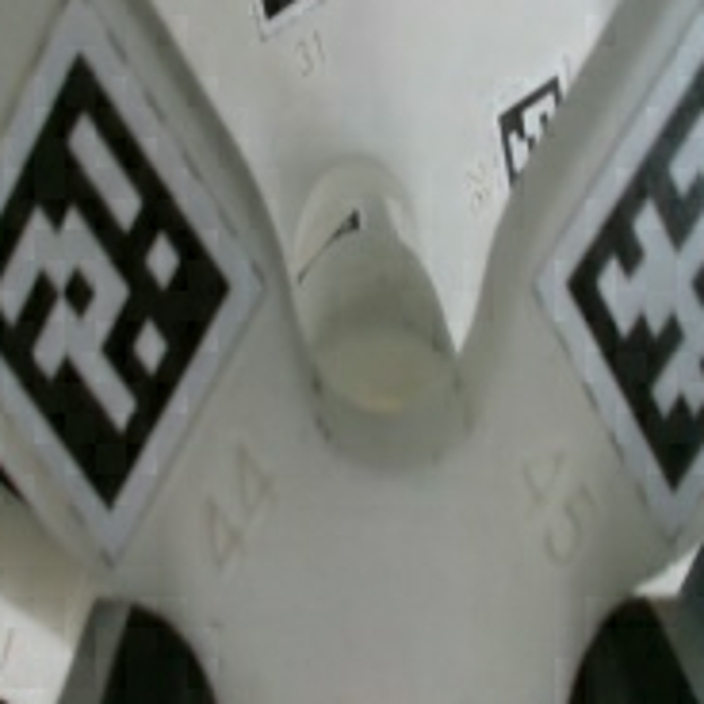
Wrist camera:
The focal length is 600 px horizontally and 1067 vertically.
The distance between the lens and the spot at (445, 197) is 20.2 centimetres.
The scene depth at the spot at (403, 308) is 11.7 centimetres.
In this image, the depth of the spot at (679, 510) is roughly 7.1 centimetres.
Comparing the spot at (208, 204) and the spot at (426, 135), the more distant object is the spot at (426, 135).
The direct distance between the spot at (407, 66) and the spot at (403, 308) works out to 9.0 centimetres.
